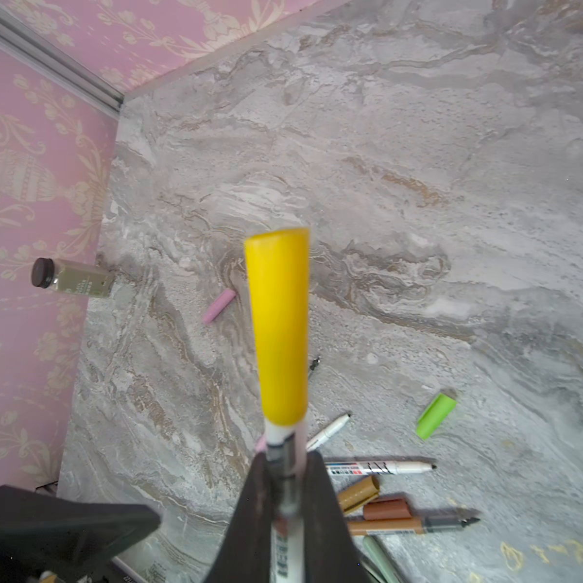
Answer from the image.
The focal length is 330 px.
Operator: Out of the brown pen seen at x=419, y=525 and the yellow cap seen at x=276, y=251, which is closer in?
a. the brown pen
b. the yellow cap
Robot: b
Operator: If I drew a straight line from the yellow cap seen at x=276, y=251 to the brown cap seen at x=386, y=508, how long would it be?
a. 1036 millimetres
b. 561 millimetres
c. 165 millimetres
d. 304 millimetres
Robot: d
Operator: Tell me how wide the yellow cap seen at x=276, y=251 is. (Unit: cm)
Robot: 1.2 centimetres.
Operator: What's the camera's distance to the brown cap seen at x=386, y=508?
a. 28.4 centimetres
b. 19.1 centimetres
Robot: a
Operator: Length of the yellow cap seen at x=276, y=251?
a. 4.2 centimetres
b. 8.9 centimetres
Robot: a
